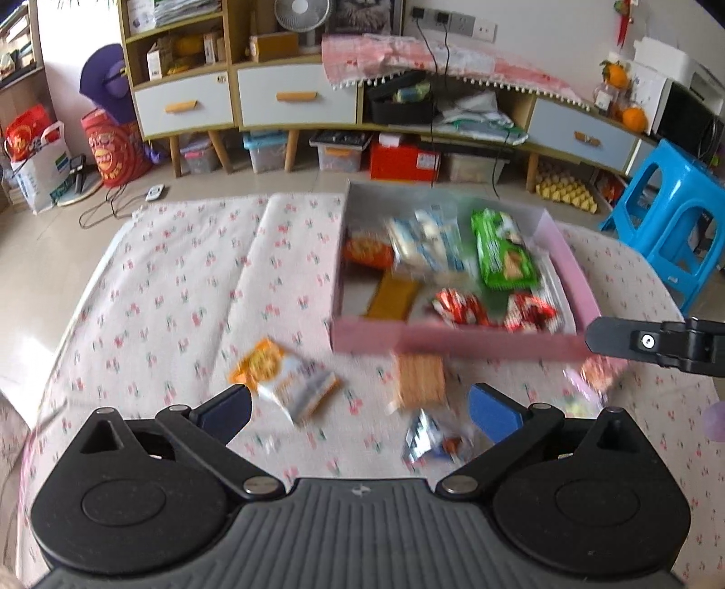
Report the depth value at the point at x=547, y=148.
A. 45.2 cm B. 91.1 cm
B

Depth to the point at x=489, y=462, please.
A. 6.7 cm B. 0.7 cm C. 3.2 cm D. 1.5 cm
A

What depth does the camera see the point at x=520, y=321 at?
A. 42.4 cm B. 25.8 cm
B

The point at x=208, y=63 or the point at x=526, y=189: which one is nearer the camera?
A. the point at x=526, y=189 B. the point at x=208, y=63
B

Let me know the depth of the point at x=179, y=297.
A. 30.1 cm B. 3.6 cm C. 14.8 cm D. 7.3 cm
A

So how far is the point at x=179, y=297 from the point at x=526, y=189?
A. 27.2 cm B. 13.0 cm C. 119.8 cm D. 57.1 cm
C

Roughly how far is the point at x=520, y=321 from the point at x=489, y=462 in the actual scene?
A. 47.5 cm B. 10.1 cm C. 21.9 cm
C

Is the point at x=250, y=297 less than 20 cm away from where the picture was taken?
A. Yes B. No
B

